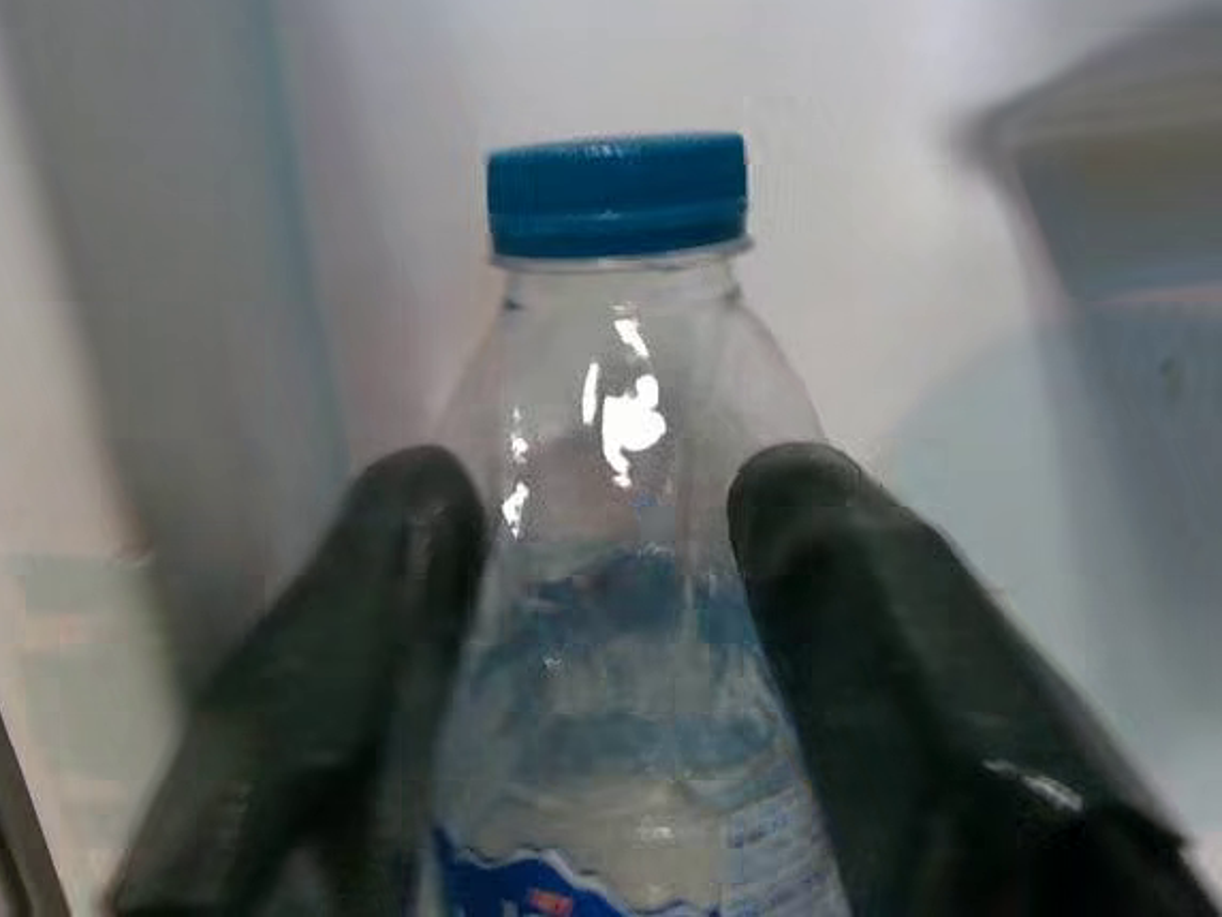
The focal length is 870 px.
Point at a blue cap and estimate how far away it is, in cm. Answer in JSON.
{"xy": [618, 191], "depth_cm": 8.9}
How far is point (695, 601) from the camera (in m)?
0.097
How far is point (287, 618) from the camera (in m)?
0.068
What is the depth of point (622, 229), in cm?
9.0
